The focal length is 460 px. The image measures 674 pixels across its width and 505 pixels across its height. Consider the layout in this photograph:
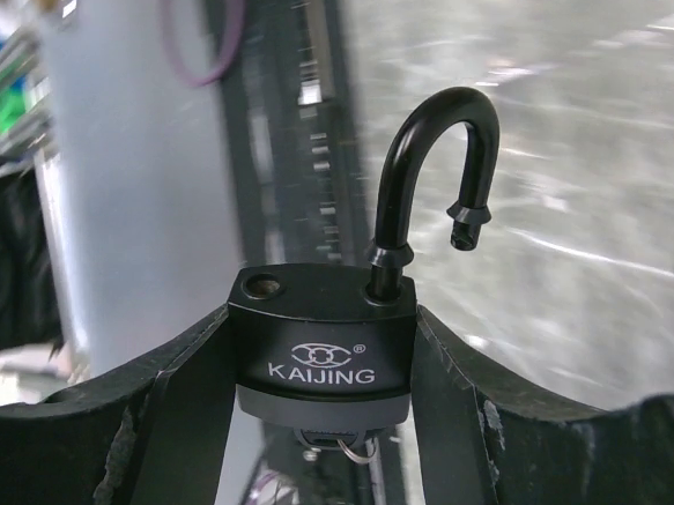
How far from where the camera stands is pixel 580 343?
27.7 cm

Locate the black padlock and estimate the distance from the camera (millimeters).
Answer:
[321, 361], 125 millimeters

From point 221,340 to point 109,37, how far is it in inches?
23.05

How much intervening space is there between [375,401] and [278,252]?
0.977 ft

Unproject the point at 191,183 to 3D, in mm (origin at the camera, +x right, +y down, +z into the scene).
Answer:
(-157, -75, 490)

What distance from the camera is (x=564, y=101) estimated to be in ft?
0.887

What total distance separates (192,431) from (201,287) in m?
0.415

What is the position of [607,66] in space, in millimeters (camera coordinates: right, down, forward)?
(153, -105, 256)

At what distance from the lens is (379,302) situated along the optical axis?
123 mm

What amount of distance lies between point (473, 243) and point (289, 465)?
1.207 feet

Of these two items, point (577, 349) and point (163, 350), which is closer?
point (163, 350)

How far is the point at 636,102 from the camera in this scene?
0.818ft

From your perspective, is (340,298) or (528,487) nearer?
(528,487)

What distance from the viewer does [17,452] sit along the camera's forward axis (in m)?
0.048

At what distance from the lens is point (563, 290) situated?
0.281 metres

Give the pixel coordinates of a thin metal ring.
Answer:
(357, 458)

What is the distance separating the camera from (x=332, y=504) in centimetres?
40.1

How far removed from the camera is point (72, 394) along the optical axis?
0.078 metres

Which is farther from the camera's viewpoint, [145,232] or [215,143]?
[145,232]
